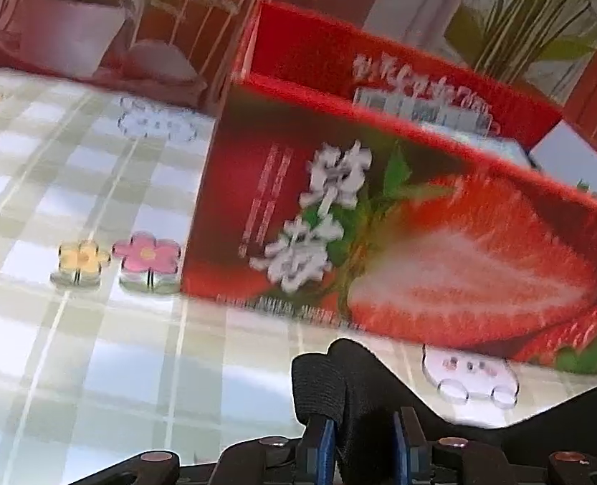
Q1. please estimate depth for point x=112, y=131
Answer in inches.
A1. 16.8 inches

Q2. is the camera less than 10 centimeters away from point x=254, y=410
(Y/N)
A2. N

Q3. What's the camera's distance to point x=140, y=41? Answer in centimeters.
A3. 55.3 centimeters

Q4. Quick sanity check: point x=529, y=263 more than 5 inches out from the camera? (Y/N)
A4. Y

